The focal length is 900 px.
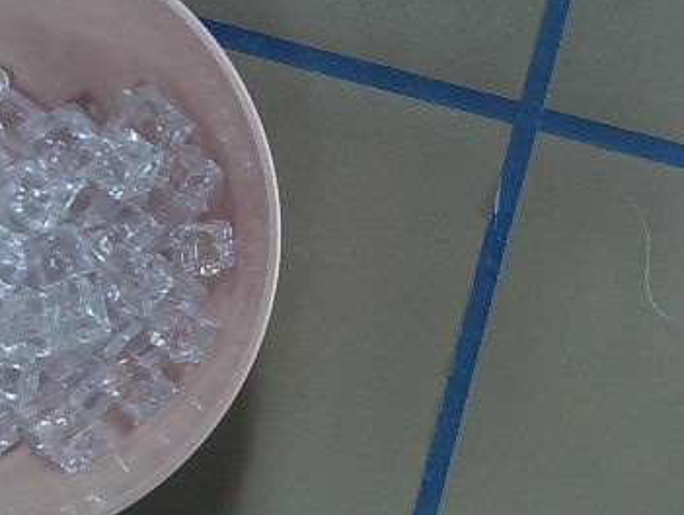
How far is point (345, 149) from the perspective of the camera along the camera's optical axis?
0.384 m

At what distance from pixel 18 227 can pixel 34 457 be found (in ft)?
0.283

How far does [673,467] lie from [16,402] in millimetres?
266

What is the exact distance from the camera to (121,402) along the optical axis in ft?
1.121

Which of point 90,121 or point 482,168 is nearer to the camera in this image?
point 90,121

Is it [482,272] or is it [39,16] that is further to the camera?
[482,272]

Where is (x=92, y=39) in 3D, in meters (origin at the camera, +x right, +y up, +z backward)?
(-0.092, 0.081, -0.342)

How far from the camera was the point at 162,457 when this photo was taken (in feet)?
0.957

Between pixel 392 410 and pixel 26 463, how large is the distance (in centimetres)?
14.5

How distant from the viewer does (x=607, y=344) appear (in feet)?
1.238

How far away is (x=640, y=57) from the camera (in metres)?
0.385

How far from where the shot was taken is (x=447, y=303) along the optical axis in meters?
0.379

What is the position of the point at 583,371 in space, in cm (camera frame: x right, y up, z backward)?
(10.2, -4.8, -37.7)

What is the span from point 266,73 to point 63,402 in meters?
0.158

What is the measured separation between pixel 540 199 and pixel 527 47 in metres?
0.065

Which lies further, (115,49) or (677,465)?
(677,465)

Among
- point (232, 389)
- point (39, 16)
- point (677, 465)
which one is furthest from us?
point (677, 465)

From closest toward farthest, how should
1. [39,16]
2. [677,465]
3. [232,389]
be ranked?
[232,389] < [39,16] < [677,465]

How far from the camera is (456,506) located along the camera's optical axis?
0.374m

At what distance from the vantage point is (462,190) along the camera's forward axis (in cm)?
38.2

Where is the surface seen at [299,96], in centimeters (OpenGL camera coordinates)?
(-1.8, 6.8, -38.5)

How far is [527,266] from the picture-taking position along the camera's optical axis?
38.0 cm

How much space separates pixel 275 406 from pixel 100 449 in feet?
0.245
